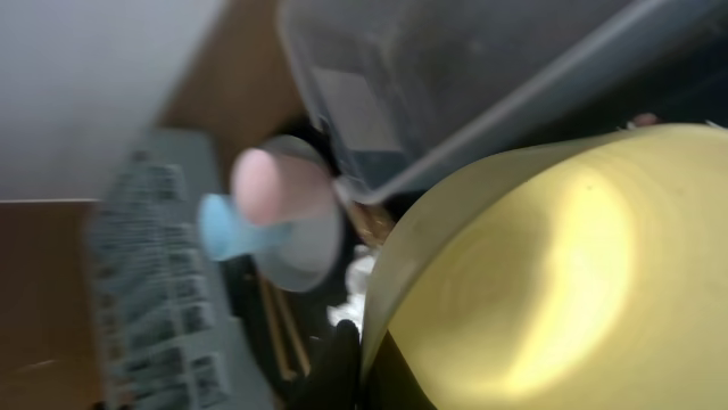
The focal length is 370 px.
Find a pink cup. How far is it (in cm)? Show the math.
Pixel: (281, 182)
Edges: (275, 153), (287, 221)
Size in the image = sqrt((287 - 275)**2 + (221 - 153)**2) = 69 px
Physical size ~ 7.0 cm
Depth = focal length * physical size / size in the image = 370 * 7.0 / 69 = 37.5 cm
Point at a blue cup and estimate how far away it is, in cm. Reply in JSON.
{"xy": [233, 238], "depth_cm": 45.9}
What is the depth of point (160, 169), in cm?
58.4
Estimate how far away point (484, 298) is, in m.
0.129
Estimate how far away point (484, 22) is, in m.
0.294
